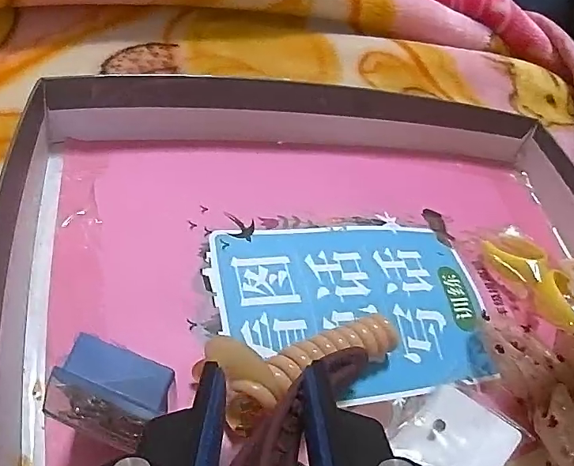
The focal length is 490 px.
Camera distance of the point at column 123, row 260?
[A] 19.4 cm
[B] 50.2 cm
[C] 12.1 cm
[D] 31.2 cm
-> [A]
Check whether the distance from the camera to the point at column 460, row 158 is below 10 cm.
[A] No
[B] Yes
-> [A]
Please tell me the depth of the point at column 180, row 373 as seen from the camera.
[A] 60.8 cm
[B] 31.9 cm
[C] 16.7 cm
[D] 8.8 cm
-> [C]
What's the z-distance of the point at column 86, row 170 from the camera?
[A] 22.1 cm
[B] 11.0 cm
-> [A]
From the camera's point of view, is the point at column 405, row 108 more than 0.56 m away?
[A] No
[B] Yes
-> [A]
